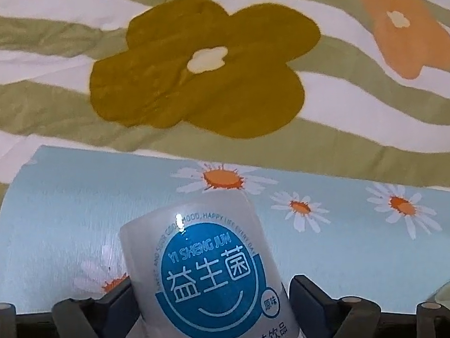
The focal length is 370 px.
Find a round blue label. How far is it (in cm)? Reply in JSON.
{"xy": [212, 280], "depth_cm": 11.9}
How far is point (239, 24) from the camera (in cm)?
46.1
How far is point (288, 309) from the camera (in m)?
0.128
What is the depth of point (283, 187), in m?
0.230
